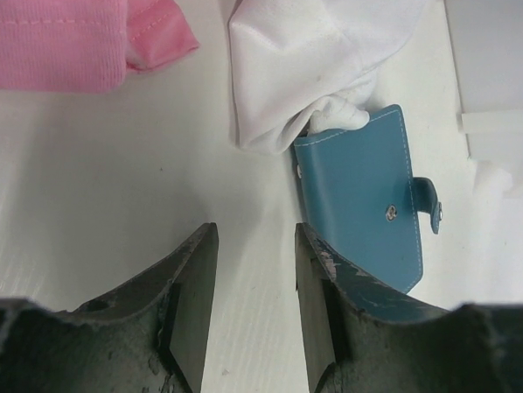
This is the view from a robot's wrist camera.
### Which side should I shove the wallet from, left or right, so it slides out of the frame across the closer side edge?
left

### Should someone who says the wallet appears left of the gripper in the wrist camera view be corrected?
yes

